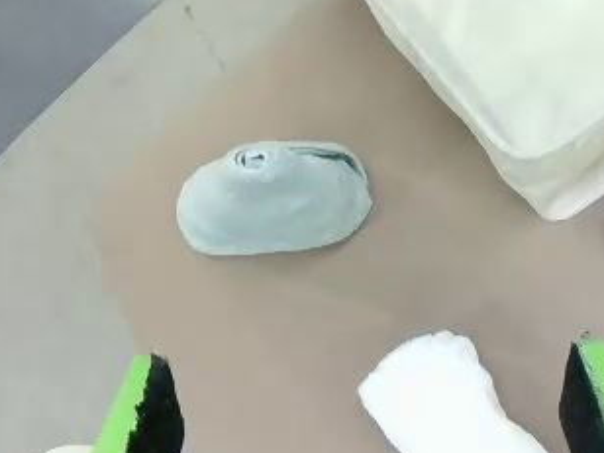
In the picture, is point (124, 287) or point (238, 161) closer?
point (238, 161)

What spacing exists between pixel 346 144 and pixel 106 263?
285 mm

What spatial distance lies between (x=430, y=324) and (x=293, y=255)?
14.0 centimetres

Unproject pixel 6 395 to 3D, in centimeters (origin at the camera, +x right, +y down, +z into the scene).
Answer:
(-86.4, 50.1, 192.5)

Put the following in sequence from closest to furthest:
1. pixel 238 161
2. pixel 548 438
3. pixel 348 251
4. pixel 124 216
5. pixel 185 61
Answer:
pixel 238 161
pixel 548 438
pixel 348 251
pixel 124 216
pixel 185 61

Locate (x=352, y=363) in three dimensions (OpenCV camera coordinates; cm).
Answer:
(4.1, 11.6, 59.1)

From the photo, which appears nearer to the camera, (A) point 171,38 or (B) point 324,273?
(B) point 324,273

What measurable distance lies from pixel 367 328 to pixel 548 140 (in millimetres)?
215

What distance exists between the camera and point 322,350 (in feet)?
1.99

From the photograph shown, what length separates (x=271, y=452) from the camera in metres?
0.61

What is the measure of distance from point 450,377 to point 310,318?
0.534ft

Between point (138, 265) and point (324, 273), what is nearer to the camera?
point (324, 273)

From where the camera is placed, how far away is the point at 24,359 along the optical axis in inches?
75.35

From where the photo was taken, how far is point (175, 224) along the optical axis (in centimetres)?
69.8

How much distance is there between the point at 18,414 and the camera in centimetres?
188.9

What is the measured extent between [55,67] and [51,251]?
635 millimetres

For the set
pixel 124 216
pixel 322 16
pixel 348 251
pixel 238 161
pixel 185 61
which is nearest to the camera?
pixel 238 161

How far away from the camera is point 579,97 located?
1.775ft

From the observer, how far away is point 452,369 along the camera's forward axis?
1.604ft

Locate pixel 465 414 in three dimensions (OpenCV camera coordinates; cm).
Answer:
(11.2, 13.2, 47.4)

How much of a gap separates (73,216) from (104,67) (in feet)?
1.50

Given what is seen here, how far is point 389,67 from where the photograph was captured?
2.062 feet

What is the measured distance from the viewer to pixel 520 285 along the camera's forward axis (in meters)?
0.54
